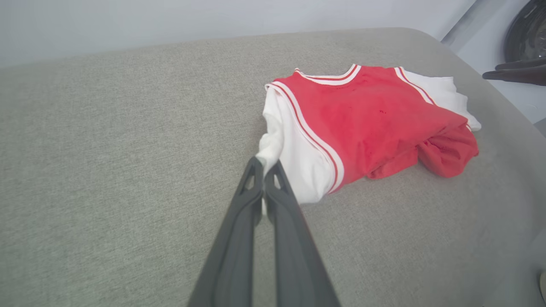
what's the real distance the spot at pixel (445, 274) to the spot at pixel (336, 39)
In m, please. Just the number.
0.429
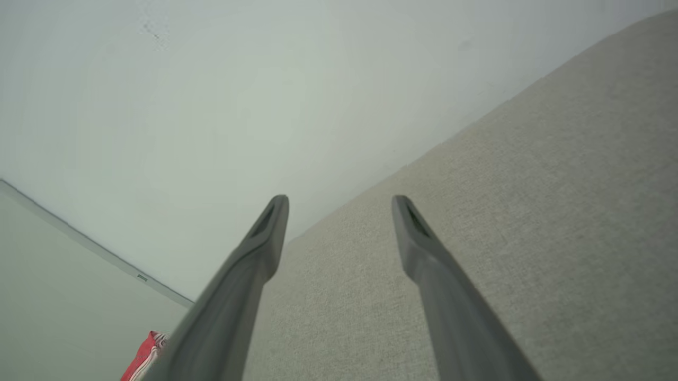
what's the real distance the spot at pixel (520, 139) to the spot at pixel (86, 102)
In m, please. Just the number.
0.924
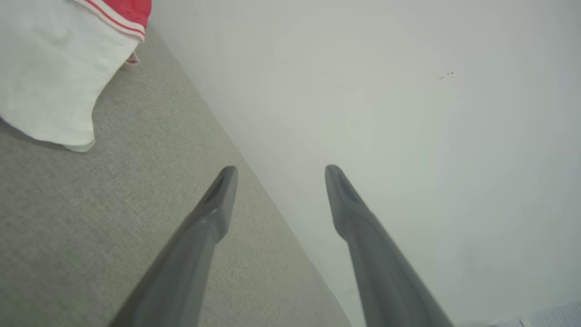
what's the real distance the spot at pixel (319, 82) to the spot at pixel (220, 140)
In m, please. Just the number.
0.307
